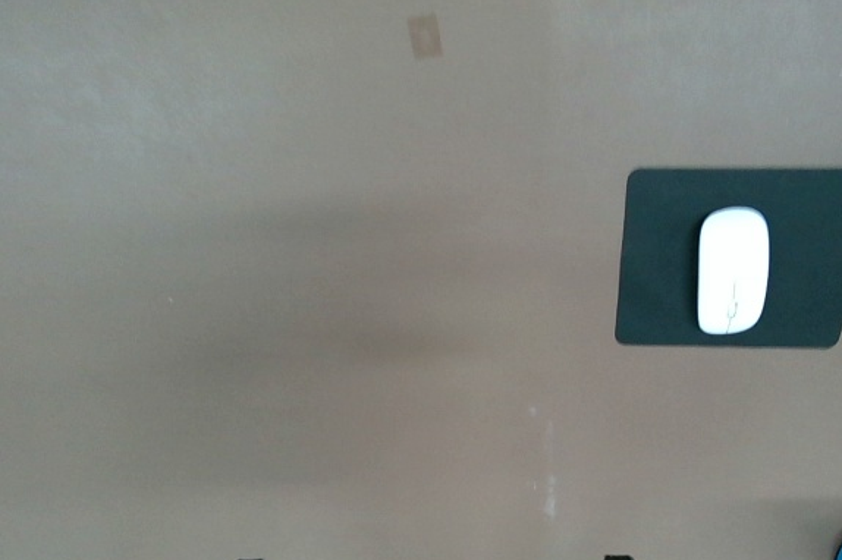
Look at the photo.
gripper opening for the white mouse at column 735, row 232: 2.3 inches
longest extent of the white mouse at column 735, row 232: 4.3 inches
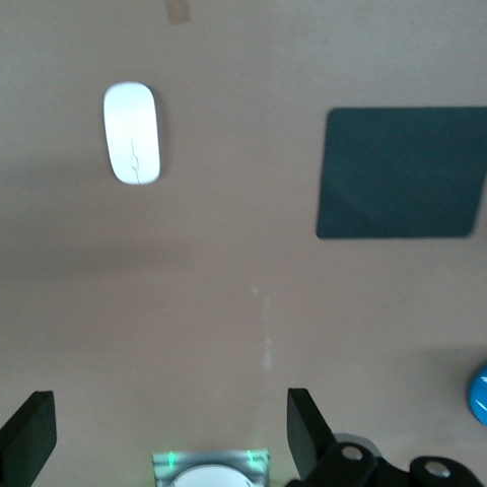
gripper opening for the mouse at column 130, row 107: 2.4 inches
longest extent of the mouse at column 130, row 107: 4.6 inches
